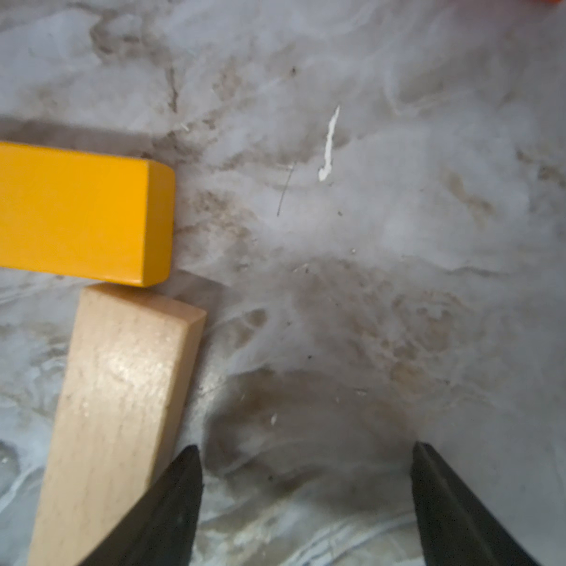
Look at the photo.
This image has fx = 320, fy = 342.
### How far ahead of the fingertips is the short orange block seen at (33, 205), measured along the gripper's pointing direction, in cm?
1.4 centimetres

### If you want to line up with the tan bar seen at (117, 407), is it a left or a right move?
[A] left
[B] right
A

### Tell me whether the short orange block seen at (33, 205) is left or right of the end effector.
[A] right
[B] left
B

